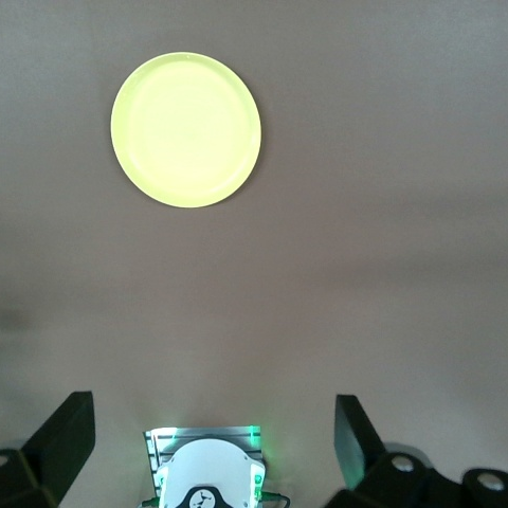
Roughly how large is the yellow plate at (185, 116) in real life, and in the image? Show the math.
Actual size ≈ 18.5 cm
Opposite edges: (186, 53), (186, 206)
Size in the image = 206 - 53 = 153 px
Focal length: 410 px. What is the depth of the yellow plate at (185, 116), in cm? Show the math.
Distance from the camera = focal length * actual size / size in the image = 410 * 18.5 / 153 = 49.6 cm
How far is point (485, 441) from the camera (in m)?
0.696
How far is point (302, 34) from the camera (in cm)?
48.1
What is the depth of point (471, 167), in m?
0.535
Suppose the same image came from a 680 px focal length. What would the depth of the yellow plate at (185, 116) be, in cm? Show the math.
Distance from the camera = focal length * actual size / size in the image = 680 * 18.5 / 153 = 82.2 cm
